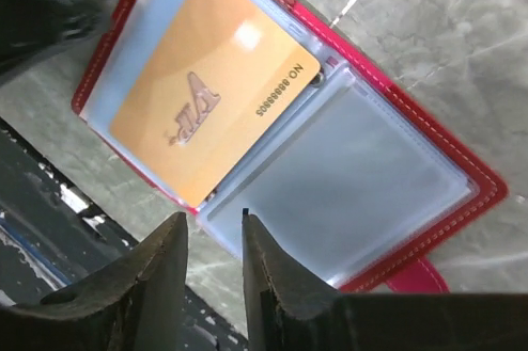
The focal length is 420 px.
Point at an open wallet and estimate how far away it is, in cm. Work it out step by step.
Location: (360, 185)
Edges: (195, 214), (346, 42)
Apparent size = √((346 - 195)² + (214 - 42)²) = 229 px
True size ≈ 9.8 cm
Depth = focal length × true size / apparent size = 420 × 9.8 / 229 = 18.0 cm
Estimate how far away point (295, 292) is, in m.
0.080
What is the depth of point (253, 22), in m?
0.148
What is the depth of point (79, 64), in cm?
19.3
